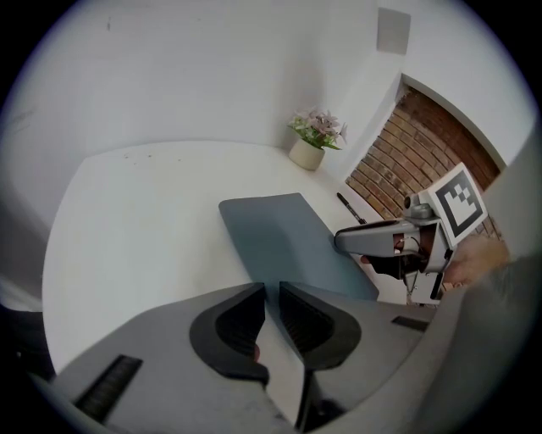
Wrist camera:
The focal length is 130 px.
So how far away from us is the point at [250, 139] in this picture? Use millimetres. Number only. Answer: 382
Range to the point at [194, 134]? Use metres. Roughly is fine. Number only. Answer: 0.27
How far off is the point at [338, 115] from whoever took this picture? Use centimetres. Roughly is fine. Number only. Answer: 52
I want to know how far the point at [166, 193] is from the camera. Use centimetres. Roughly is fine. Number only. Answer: 14
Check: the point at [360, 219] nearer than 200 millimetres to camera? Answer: no
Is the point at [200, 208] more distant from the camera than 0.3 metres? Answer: no
